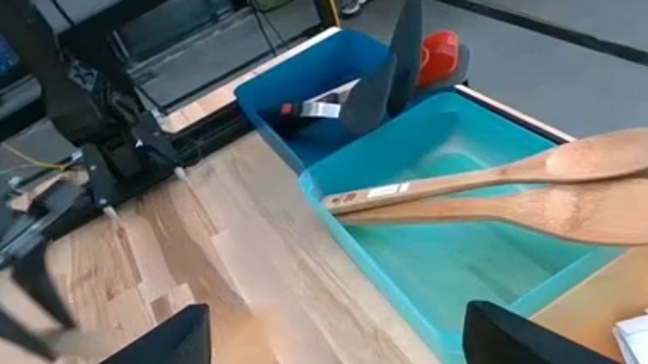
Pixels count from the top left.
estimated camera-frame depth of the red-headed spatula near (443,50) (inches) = 23.0
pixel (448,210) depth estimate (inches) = 18.3
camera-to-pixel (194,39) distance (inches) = 140.2
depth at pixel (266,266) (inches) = 21.8
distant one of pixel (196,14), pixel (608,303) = pixel (196,14)
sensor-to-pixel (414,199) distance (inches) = 19.6
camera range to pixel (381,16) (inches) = 115.6
